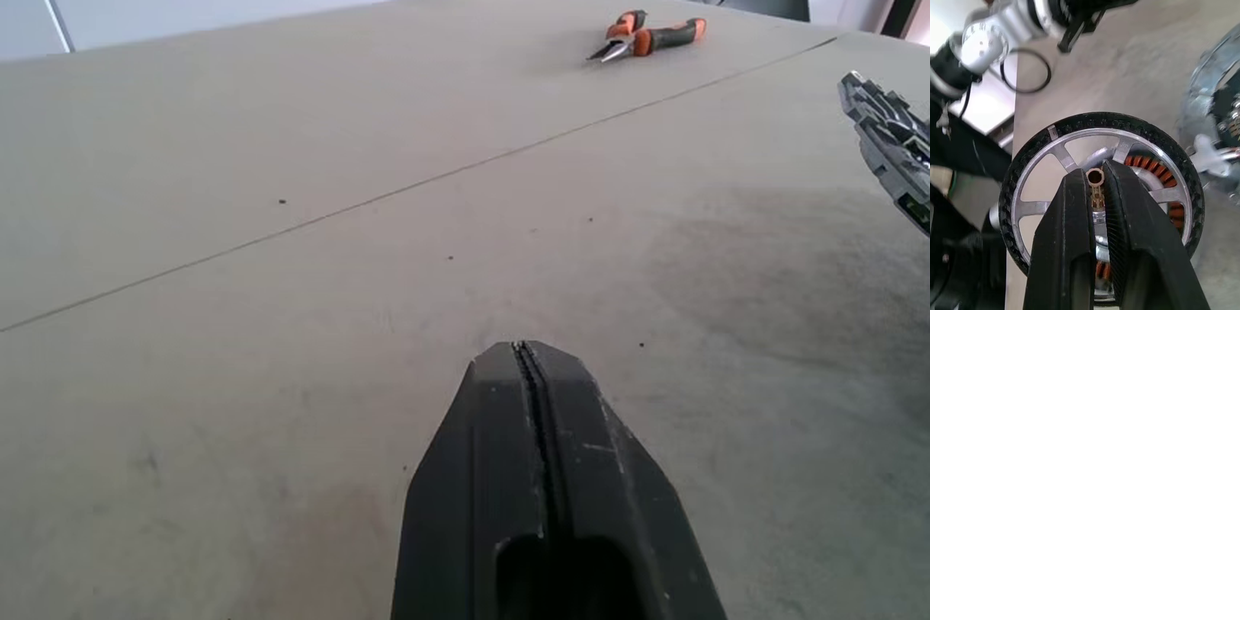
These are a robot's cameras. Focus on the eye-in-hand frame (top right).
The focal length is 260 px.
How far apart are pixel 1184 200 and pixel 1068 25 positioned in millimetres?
221

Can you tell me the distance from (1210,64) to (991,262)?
12.96 inches

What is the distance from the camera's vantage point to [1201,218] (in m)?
0.110

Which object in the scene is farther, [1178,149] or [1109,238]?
[1178,149]

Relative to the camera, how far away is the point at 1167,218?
0.066 m

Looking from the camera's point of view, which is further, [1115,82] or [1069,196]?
[1115,82]

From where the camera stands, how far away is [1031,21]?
274 millimetres

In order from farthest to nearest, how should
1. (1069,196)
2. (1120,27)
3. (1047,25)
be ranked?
(1120,27) > (1047,25) > (1069,196)

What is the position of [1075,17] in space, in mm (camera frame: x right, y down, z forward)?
(-9, -138, 254)

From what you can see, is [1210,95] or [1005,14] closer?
[1210,95]

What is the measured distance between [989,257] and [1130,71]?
0.292 metres

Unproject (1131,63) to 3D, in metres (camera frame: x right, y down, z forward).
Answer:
(0.051, -0.100, 0.281)

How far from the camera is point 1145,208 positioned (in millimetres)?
67

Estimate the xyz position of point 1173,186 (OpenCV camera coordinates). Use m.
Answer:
(0.039, 0.014, 0.114)

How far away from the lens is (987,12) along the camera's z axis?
27.4 centimetres

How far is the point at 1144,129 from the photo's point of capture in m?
0.112

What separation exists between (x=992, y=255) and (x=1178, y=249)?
0.329 meters

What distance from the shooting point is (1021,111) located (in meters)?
0.363

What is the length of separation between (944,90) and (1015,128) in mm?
99

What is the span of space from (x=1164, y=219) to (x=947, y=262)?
32.2cm

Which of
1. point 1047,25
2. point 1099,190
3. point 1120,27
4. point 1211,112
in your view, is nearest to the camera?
point 1099,190

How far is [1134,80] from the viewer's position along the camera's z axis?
26.2 centimetres

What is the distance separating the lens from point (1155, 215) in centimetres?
6.6
